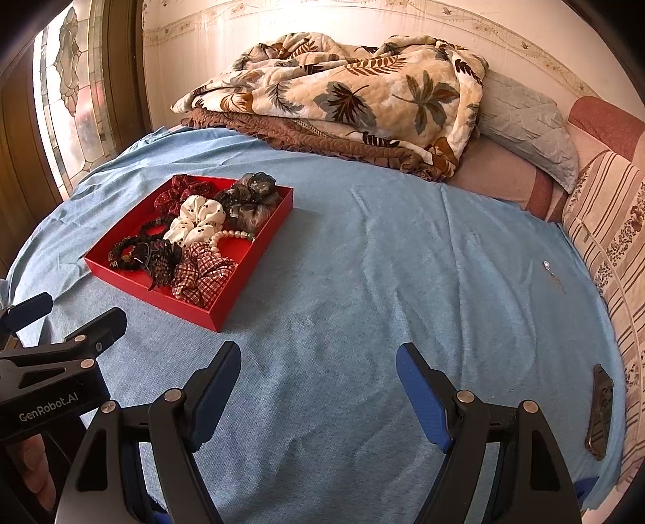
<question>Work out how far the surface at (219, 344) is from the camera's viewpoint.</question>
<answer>Roughly 21.7 cm.</answer>
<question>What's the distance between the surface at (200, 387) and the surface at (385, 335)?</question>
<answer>Roughly 20.0 cm.</answer>
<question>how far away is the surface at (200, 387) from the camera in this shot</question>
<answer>Roughly 7.5 cm.</answer>
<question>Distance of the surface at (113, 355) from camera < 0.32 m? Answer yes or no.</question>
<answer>Yes.</answer>
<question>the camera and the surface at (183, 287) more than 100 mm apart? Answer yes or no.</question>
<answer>Yes.</answer>
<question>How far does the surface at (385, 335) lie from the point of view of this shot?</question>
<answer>Roughly 24.2 cm.</answer>
